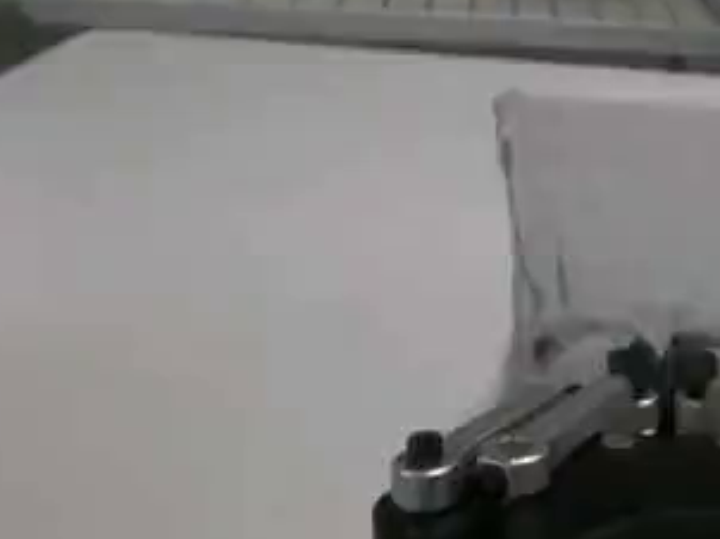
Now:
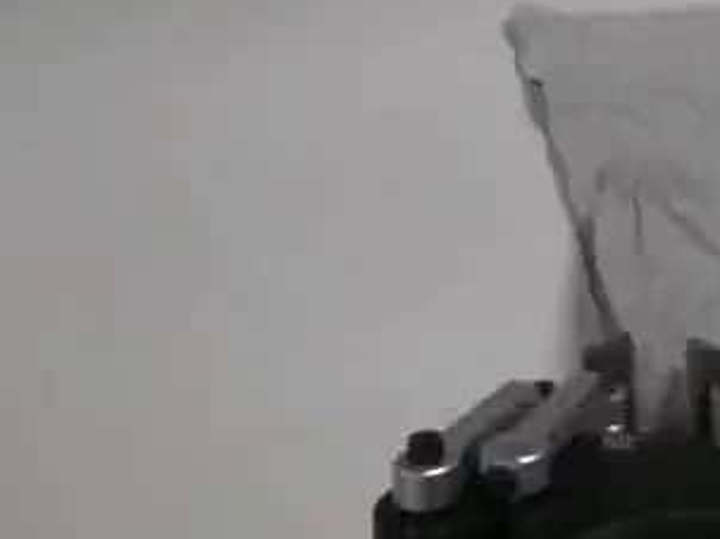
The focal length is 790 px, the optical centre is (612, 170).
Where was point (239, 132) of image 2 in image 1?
[292, 272]
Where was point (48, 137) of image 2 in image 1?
[119, 254]
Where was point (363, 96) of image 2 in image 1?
[412, 248]
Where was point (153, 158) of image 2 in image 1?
[210, 290]
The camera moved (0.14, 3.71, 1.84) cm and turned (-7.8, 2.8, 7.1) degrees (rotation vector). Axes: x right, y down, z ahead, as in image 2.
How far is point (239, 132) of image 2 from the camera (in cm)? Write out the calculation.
Match in image 1: (292, 272)
Lens distortion: small
Corrected for the turn = (292, 272) rotated by (7.8, -2.8, -7.1) degrees = (259, 207)
Shift in y = 207 − 132 = 75 px
Pixels from centre = 207 − 170 = 37 px
Depth = (focal length × move down − pixels from centre × move ahead) / shift = (790 × 3.71 − 37 × 1.84) / 75 = (2930.9 − 68.08) / 75 = 2862.82 / 75 = 38.2 cm
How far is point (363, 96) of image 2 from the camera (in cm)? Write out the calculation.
Match in image 1: (412, 248)
Lens distortion: small
Corrected for the turn = (412, 248) rotated by (7.8, -2.8, -7.1) degrees = (376, 167)
Shift in y = 167 − 96 = 71 px
Pixels from centre = 167 − 170 = -3 px
Depth = (focal length × move down − pixels from centre × move ahead) / shift = (790 × 3.71 − (-3) × 1.84) / 71 = (2930.9 − (-5.52)) / 71 = 2936.42 / 71 = 41.4 cm
